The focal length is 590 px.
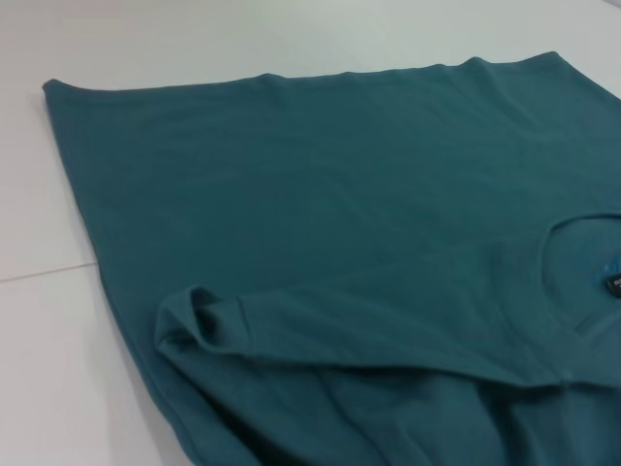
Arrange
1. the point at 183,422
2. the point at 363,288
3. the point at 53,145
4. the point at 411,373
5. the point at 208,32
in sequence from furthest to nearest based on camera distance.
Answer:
the point at 208,32 > the point at 53,145 > the point at 363,288 > the point at 411,373 > the point at 183,422

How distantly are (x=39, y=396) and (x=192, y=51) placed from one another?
15.71 inches

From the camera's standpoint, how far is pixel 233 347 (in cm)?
28.0

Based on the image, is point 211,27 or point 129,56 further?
point 211,27

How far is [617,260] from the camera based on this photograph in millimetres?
382

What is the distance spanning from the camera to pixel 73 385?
260mm

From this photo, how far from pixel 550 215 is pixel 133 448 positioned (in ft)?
1.029

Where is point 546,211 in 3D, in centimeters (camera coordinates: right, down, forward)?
(17.0, -1.8, 41.9)

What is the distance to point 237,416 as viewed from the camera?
0.254 metres

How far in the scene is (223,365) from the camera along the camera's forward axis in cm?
27.3

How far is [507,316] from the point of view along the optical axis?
0.325 meters

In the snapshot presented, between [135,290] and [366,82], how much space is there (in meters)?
0.334

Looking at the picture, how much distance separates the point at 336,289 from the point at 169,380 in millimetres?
104

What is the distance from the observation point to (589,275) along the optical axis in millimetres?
366

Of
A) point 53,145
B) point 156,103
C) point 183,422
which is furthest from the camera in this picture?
point 156,103

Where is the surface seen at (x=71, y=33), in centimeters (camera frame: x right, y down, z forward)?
(-22.0, -19.2, 56.3)

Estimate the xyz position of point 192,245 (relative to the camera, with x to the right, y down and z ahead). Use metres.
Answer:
(-0.064, 0.005, 0.340)

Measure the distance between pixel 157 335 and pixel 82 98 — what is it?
0.250 m

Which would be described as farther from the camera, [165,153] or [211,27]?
[211,27]

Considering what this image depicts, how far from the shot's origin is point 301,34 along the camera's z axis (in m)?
0.646

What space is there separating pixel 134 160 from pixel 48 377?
0.590 ft

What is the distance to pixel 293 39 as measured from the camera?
63.2cm
